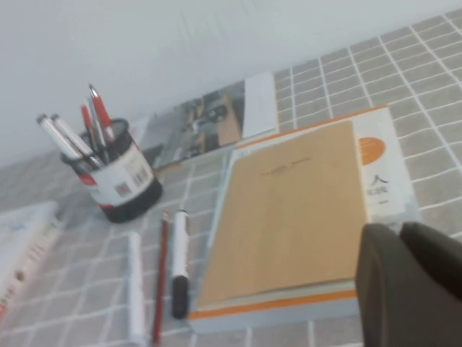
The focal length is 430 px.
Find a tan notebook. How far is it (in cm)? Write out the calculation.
Location: (289, 210)
Edge pixels: (218, 224), (364, 202)
Size in pixels = √((364 − 218)² + (224 − 202)²) = 148 px
True size ≈ 13.7 cm
Depth = focal length × true size ÷ size in pixels = 430 × 13.7 ÷ 148 = 39.8 cm
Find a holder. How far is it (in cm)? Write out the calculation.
Location: (123, 181)
Edge pixels: (99, 149), (141, 214)
Size in pixels = √((141 − 99)² + (214 − 149)²) = 77 px
True size ≈ 9.7 cm
Depth = focal length × true size ÷ size in pixels = 430 × 9.7 ÷ 77 = 54.2 cm
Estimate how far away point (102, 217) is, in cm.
58.1
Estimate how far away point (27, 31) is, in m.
0.774
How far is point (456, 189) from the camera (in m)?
0.367
